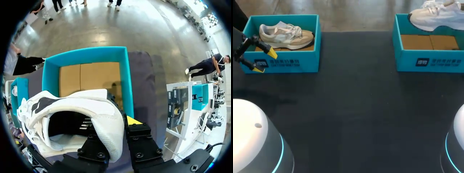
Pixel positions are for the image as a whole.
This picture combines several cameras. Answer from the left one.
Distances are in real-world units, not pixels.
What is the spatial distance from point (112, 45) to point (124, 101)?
4.076ft

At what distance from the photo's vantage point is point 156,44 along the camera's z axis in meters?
1.414

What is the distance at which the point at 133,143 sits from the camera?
0.199 ft

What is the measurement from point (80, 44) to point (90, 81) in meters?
1.277

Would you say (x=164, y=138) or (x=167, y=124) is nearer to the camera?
(x=164, y=138)

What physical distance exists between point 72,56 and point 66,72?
13.5 centimetres

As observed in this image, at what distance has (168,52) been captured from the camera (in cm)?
147.1

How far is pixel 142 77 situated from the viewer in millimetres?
414

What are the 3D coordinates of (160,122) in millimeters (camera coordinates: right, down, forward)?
(278, 231, 436)

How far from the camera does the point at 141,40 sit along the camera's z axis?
4.428 ft

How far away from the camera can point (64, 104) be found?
0.070m

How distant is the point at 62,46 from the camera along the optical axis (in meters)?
1.045

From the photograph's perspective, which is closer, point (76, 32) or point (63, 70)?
point (63, 70)

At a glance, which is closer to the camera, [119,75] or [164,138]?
[119,75]

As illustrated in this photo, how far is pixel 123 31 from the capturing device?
1294 mm

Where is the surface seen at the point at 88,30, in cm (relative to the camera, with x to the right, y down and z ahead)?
(-68.1, -124.3, 116.1)

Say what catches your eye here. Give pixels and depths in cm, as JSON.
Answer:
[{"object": "white shoe", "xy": [83, 108], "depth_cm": 7.2}]

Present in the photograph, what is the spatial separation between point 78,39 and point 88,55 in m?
1.403
